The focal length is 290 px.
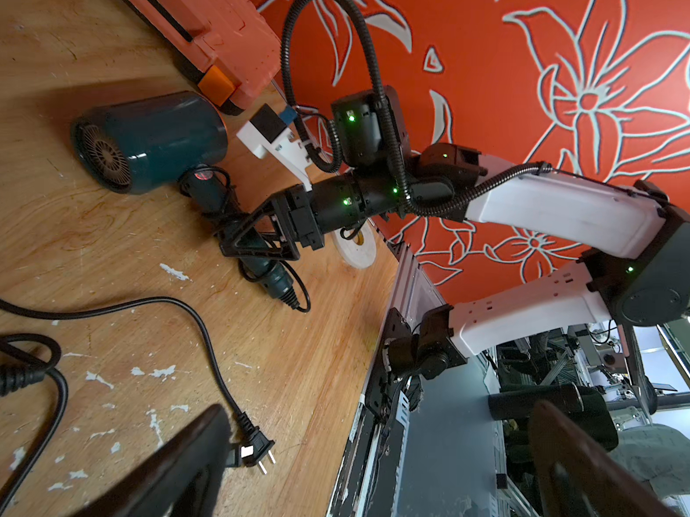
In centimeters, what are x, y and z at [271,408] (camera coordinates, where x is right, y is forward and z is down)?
(-8.0, 34.7, 15.7)

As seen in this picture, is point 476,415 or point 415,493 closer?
point 415,493

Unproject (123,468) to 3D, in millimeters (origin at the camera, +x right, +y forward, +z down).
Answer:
(-165, 247, 148)

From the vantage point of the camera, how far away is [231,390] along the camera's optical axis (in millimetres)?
323

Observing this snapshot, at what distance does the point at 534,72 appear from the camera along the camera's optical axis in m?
0.478

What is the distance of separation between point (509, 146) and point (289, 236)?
0.488m

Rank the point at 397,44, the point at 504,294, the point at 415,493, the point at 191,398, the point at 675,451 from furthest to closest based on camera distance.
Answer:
the point at 675,451, the point at 397,44, the point at 415,493, the point at 504,294, the point at 191,398

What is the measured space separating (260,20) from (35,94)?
340 millimetres

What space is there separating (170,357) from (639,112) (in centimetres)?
76.1

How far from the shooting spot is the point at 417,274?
753 mm

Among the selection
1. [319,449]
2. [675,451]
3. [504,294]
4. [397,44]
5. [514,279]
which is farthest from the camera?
[675,451]

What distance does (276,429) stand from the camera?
0.342 m

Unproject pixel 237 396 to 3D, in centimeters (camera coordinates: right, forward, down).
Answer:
(-10.9, 32.5, 13.4)

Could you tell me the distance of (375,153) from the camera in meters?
0.301

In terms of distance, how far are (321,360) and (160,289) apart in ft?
0.705

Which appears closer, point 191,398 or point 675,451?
point 191,398

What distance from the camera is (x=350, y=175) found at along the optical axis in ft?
1.106

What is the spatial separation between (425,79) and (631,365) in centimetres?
65.4

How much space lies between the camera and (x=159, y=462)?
0.246 feet

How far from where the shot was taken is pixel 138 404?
266 mm

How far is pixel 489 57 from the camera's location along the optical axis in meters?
0.491

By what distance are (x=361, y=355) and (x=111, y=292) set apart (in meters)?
0.333

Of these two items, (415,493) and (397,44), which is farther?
(397,44)
